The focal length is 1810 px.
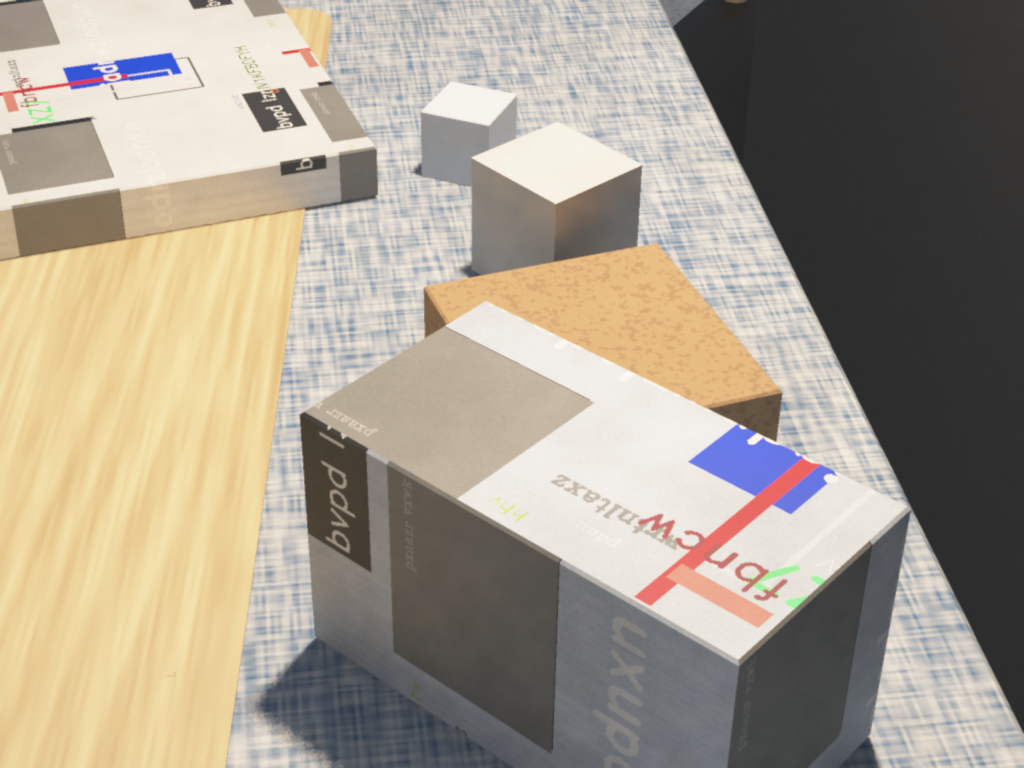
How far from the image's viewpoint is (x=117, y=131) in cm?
65.8

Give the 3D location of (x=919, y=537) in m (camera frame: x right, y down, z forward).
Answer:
(0.115, 0.043, 0.511)

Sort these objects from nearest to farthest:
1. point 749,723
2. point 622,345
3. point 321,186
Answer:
point 749,723, point 622,345, point 321,186

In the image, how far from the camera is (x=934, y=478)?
922mm

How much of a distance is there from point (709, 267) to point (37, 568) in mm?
256

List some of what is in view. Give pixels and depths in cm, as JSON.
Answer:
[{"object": "block", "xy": [551, 201], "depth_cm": 57.6}, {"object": "cube", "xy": [464, 129], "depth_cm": 65.9}]

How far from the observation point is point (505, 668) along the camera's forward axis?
42.1 centimetres

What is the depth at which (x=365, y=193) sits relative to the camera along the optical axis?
2.167ft

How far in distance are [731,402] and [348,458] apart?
5.33 inches

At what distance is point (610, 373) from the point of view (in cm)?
44.6

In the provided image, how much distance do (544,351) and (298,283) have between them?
0.18 m

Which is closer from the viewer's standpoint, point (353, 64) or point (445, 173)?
point (445, 173)

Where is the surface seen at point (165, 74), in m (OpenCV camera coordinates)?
(-0.133, -0.119, 0.697)

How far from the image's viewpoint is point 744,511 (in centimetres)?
40.3

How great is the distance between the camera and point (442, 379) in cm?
44.3

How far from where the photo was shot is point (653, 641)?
0.38m

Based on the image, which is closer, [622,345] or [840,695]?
[840,695]

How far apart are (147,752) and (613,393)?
14.3 cm
